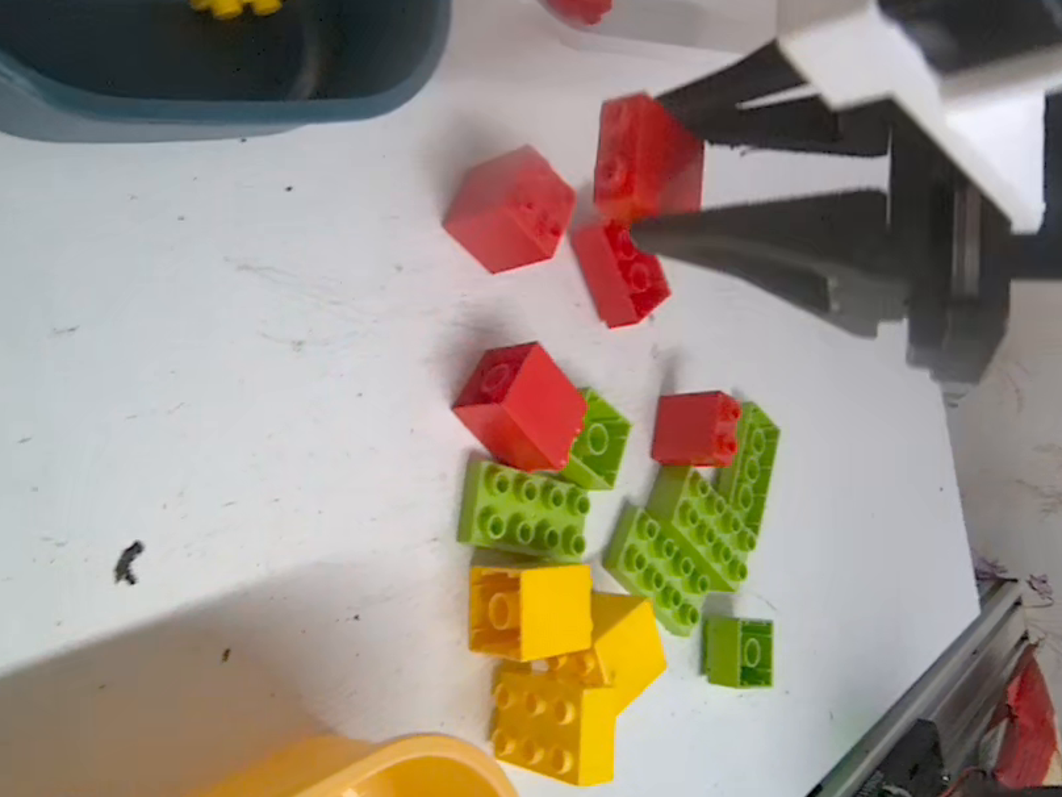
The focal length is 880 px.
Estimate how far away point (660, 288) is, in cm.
43.4
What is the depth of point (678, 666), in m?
0.44
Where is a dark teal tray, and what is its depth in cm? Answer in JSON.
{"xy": [46, 29], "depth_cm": 26.6}
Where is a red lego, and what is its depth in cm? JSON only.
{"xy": [519, 401], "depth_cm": 34.7}
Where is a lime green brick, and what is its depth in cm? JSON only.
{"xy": [519, 510], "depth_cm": 36.9}
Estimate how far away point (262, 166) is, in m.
0.31
